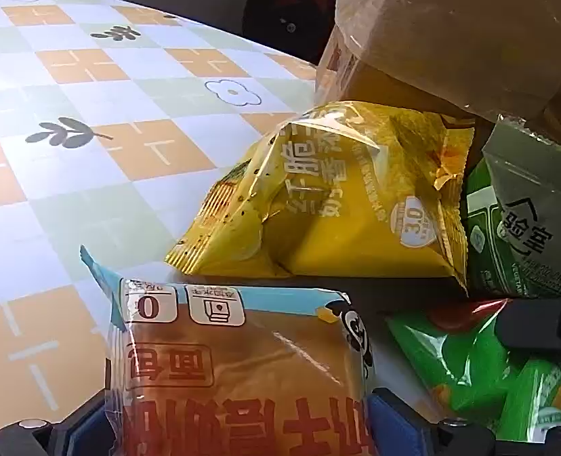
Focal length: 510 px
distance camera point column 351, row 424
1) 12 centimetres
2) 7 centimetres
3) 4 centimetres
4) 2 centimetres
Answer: 1
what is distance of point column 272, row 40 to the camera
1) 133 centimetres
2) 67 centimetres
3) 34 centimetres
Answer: 1
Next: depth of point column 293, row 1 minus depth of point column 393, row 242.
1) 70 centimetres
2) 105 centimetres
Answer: 2
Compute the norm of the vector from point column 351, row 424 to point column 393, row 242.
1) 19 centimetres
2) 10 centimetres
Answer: 2
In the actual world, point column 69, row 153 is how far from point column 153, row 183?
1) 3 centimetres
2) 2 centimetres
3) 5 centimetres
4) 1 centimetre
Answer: 3
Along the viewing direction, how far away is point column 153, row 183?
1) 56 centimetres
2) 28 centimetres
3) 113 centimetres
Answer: 2
